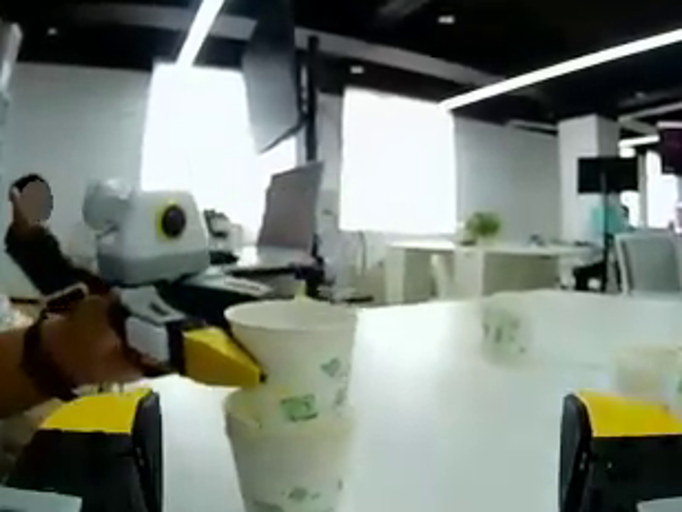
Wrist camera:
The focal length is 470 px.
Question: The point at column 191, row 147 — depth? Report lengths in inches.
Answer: 191.6 inches.

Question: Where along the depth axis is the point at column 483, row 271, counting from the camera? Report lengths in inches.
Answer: 162.8 inches.

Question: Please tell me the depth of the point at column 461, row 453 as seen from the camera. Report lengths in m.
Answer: 0.382 metres.

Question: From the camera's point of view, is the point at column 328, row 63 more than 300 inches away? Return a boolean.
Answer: False

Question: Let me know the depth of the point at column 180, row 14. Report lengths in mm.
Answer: 3593 millimetres.

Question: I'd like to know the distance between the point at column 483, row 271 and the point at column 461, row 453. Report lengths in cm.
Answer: 393.5 centimetres.

